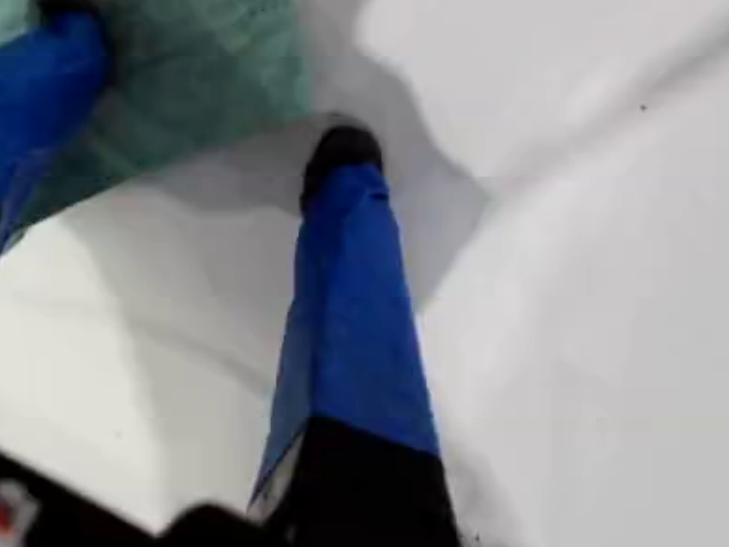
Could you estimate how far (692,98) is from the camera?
19.0 centimetres

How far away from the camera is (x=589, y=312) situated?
22.4 centimetres

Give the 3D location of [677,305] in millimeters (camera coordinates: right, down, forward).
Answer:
(71, 7, 217)

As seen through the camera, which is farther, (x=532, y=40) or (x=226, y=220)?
(x=226, y=220)

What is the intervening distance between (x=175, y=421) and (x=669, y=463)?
0.147 m

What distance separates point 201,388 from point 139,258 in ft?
0.159

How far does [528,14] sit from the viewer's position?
0.188m

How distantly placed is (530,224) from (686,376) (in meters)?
0.054

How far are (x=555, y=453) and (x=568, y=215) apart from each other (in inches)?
2.87

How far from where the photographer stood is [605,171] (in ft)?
0.666

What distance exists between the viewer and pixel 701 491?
24.5 centimetres

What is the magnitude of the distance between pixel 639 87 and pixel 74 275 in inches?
6.56

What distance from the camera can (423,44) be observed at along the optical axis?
19.7cm

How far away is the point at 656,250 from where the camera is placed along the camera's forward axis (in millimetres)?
210

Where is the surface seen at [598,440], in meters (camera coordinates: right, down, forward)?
(0.060, 0.043, 0.245)

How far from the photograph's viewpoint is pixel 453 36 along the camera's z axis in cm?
19.4

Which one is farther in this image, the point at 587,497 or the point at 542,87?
the point at 587,497

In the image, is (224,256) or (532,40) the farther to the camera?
(224,256)

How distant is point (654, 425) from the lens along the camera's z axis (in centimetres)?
23.7

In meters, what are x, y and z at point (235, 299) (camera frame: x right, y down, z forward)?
(-0.037, 0.008, 0.261)
